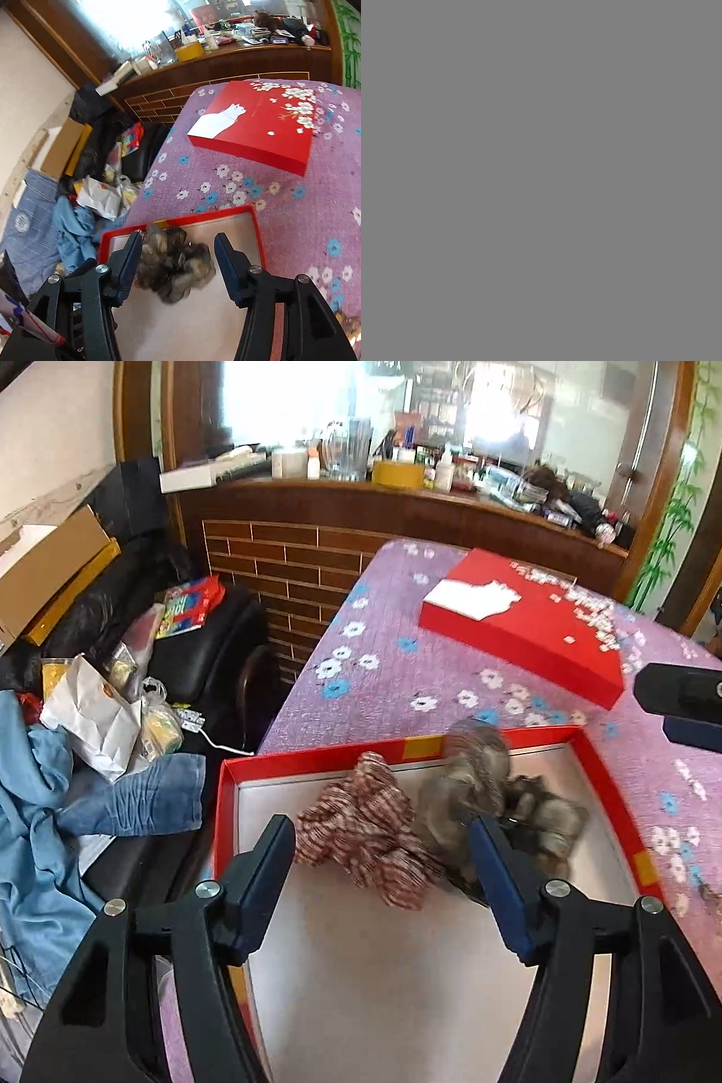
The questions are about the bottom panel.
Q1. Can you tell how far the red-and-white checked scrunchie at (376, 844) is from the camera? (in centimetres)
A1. Depth: 16.6 centimetres.

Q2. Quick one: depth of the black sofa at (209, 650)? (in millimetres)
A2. Estimated at 724 millimetres.

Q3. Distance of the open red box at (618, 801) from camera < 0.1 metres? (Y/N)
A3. N

